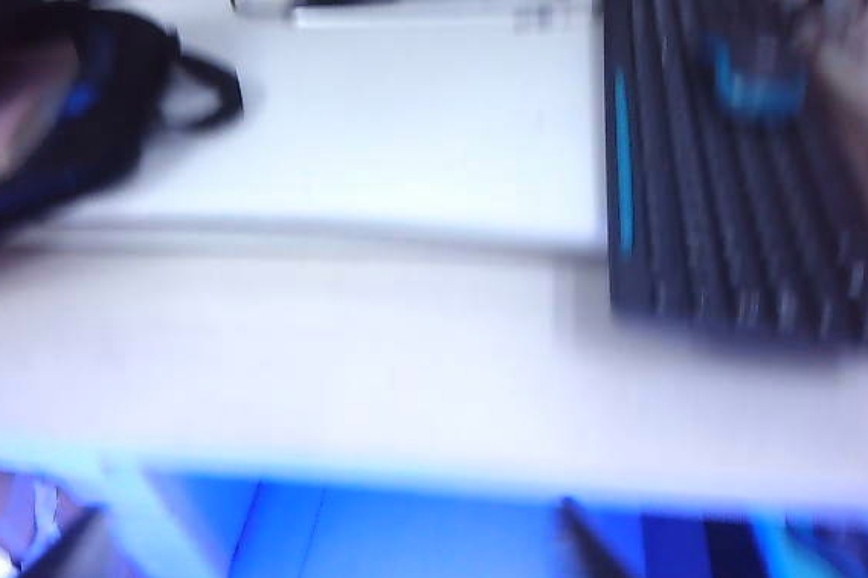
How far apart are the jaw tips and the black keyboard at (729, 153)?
about 393 mm
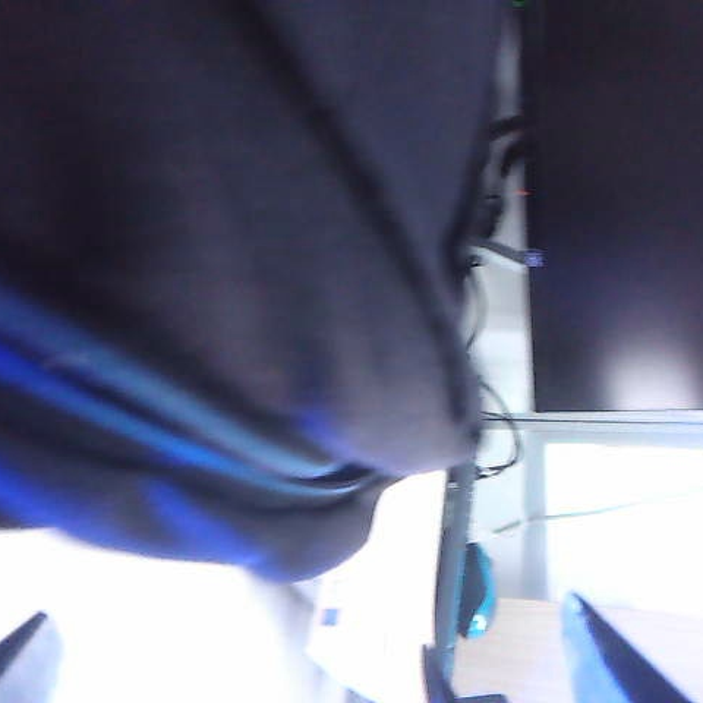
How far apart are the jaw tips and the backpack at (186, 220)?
about 57 mm
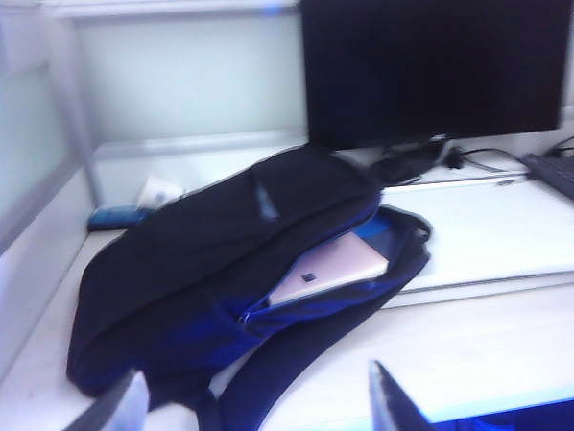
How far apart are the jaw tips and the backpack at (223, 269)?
about 407 mm
